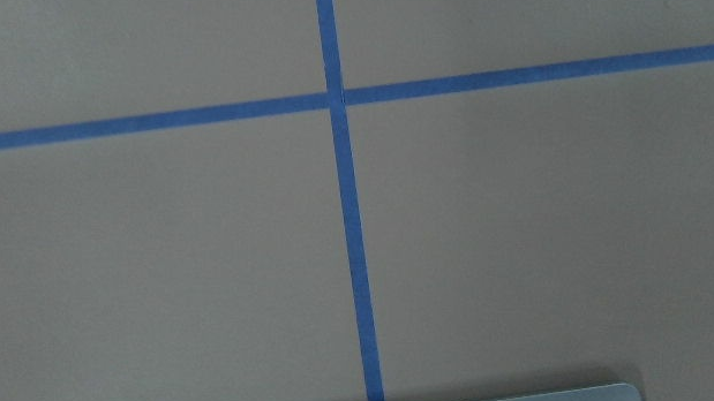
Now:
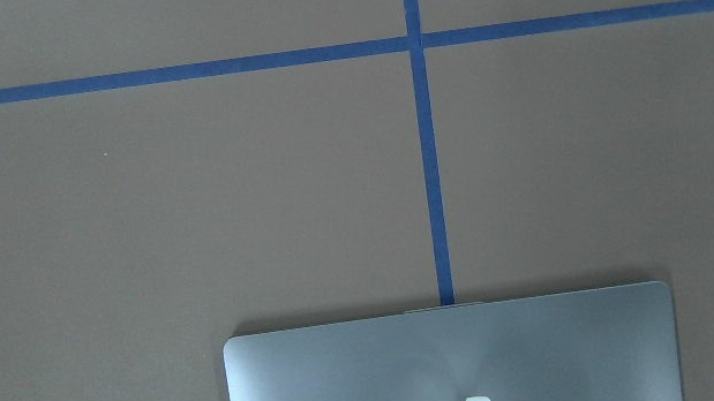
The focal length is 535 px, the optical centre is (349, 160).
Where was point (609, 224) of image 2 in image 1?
[566, 311]
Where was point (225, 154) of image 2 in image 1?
[114, 229]
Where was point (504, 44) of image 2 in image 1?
[438, 101]
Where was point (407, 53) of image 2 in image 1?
[327, 111]
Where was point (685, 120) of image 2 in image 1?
[649, 188]
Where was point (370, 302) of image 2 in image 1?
out of view
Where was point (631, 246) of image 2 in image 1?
[594, 337]
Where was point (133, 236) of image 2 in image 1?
[0, 327]
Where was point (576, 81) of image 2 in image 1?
[521, 143]
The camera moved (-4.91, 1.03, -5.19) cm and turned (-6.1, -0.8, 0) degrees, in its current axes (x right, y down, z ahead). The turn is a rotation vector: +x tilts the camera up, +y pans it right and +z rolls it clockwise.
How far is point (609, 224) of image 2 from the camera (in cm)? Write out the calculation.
Match in image 1: (566, 311)
Lens distortion: small
Without the rotation = (566, 311) rotated by (6.1, 0.8, 0) degrees = (569, 252)
Disparity in x = 569 - 609 = -40 px
Pixels from centre = 569 - 349 = 220 px
Depth = (focal length · move right - pixels from centre · move ahead) / disparity = (535 · (-4.91) - 220 · (-5.19)) / (-40) = (-2626.85 - (-1141.8)) / (-40) = -1485.05 / (-40) = 37.1 cm
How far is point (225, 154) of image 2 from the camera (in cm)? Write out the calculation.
Match in image 1: (114, 229)
Lens distortion: small
Without the rotation = (114, 229) rotated by (6.1, 0.8, 0) degrees = (125, 171)
Disparity in x = 125 - 225 = -100 px
Pixels from centre = 125 - 349 = -224 px
Depth = (focal length · move right - pixels from centre · move ahead) / disparity = (535 · (-4.91) - (-224) · (-5.19)) / (-100) = (-2626.85 - 1162.56) / (-100) = -3789.41 / (-100) = 37.9 cm
